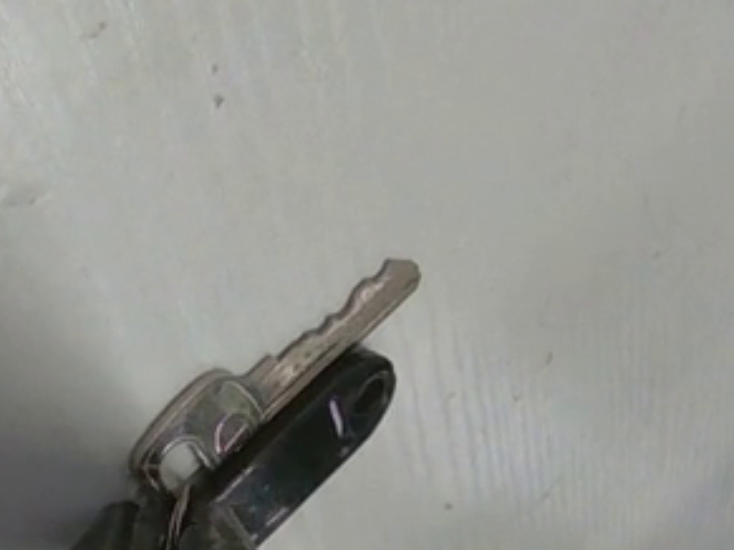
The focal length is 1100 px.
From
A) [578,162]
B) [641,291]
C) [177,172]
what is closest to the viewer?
[177,172]

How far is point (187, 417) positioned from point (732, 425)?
0.664 ft

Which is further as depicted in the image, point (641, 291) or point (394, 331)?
point (641, 291)

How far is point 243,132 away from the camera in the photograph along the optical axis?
0.450 feet

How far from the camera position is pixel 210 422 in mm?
153

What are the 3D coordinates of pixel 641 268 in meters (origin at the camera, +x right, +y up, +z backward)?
(0.053, 0.001, -0.231)

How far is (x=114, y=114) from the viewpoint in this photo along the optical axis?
0.400 ft

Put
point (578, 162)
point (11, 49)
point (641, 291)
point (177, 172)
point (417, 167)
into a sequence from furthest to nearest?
point (641, 291), point (578, 162), point (417, 167), point (177, 172), point (11, 49)

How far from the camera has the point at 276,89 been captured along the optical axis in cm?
13.8

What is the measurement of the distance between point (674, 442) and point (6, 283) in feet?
0.678

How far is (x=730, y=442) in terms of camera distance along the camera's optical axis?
0.314 metres

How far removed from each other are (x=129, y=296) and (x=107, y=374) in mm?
11

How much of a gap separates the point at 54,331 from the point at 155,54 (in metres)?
0.034

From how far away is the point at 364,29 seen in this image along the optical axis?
0.146 metres

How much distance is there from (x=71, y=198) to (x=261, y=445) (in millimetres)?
53

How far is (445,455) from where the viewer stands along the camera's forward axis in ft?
0.679

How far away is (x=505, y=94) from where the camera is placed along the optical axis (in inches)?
6.82

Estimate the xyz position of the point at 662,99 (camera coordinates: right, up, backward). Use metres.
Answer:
(0.050, 0.030, -0.207)

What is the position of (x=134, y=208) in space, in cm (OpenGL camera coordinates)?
(-2.8, 0.8, -12.9)

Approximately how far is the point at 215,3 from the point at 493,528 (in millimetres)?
144

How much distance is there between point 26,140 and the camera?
4.50 inches

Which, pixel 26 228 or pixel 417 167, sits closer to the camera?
pixel 26 228

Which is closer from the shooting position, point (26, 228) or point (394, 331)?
point (26, 228)
